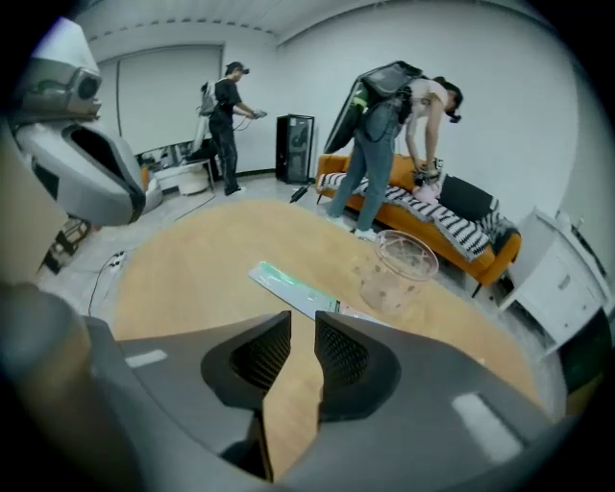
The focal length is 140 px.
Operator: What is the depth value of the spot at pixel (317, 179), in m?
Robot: 1.396 meters.
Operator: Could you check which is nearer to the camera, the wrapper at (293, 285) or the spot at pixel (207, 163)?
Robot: The wrapper at (293, 285).
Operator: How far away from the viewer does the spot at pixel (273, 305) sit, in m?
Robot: 0.190 meters.
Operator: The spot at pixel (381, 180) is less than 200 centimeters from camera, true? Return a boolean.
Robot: True
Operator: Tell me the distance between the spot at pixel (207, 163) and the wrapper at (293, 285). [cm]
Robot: 252.3 centimeters.
